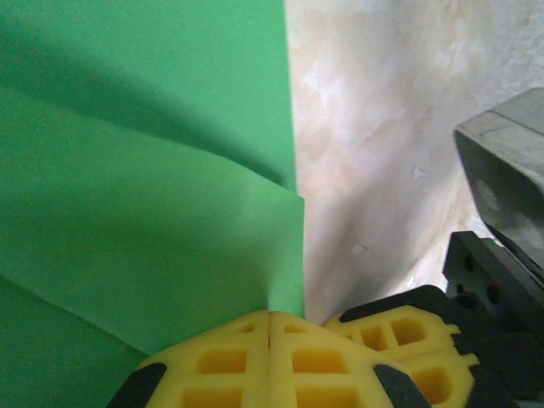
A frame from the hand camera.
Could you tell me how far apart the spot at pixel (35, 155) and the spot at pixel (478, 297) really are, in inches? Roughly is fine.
6 in.
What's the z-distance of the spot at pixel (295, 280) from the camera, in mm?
104 mm.
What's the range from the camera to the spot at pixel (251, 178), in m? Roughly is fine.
0.08 m.
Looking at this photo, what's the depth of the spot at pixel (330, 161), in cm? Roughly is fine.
10 cm.
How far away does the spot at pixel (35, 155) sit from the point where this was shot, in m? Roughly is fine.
0.05 m.
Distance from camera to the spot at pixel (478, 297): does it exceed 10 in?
No.
